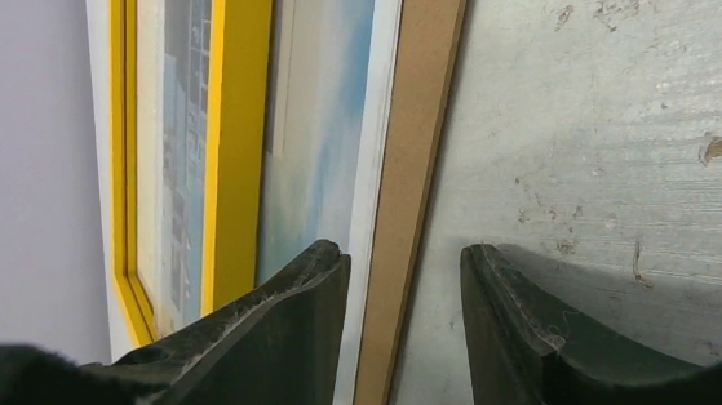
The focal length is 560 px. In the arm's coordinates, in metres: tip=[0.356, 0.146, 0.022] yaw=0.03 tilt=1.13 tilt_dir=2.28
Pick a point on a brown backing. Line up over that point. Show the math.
Brown backing: at (394, 223)
Where the gripper would land: (456, 245)
Error right in the image: about -0.023 m
Error up in the image: about 0.005 m
Image right, in the arm's axes = (cos(yaw), sin(yaw)) = (cos(0.03), sin(0.03)) = (1.000, 0.030)
Image up, in the arm's axes = (-sin(yaw), cos(yaw)) = (-0.030, 1.000)
Move = error right * image right + error up * image up = -0.023 * (1.000, 0.030) + 0.005 * (-0.030, 1.000) = (-0.023, 0.004) m
Target = tip + move = (0.356, 0.146) + (-0.023, 0.004) = (0.333, 0.150) m
Length of the move = sqrt((-0.023)^2 + 0.004^2) = 0.023 m
Already lined up (within 0.02 m)? 0.023 >= 0.02, so no
